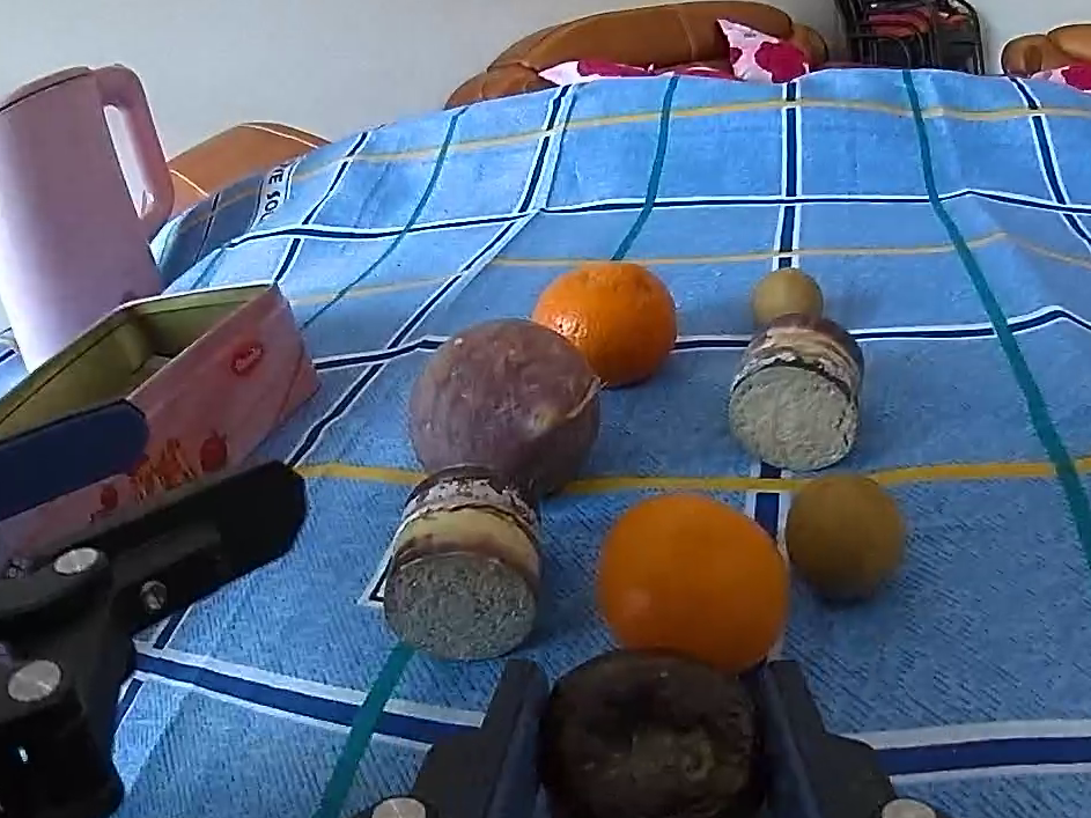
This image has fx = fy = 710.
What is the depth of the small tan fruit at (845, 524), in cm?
14.5
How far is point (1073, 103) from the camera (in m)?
0.331
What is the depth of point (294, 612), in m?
0.162
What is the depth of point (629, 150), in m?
0.388
